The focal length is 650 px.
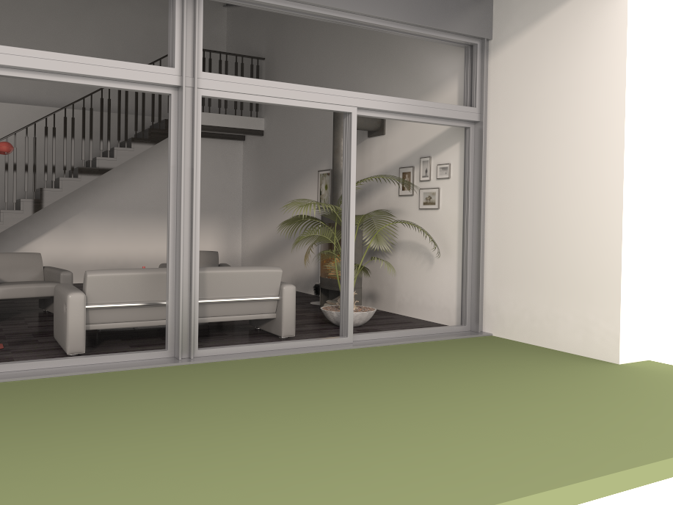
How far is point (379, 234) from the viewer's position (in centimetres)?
807

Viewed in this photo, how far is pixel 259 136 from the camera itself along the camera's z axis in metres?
11.8

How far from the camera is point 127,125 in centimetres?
1052

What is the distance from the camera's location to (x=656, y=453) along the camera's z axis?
340 centimetres

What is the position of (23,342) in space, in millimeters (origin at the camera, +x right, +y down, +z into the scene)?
(-2856, 821, 5908)

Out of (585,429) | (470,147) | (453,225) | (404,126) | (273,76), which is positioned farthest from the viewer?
(273,76)

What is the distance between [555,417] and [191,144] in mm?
3350

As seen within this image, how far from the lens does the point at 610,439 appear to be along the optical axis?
142 inches

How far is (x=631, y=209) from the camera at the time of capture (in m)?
5.52

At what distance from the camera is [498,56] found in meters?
6.66

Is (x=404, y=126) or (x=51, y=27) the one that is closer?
(x=404, y=126)

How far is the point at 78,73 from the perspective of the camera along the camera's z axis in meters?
4.76

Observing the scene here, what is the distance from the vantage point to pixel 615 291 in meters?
5.54

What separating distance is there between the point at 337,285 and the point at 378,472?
16.9ft

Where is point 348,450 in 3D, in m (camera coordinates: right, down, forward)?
(0.06, 1.00, 3.33)

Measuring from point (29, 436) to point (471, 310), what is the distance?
466 centimetres

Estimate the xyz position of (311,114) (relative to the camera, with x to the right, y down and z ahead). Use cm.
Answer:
(-39, -218, 1016)

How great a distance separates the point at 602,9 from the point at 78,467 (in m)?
5.32

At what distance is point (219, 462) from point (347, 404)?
1.19 m

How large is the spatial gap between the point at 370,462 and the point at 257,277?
3195 millimetres

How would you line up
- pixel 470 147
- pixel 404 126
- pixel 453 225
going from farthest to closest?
pixel 404 126 → pixel 453 225 → pixel 470 147

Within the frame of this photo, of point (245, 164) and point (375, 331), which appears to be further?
point (245, 164)

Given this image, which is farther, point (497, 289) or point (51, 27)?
point (51, 27)
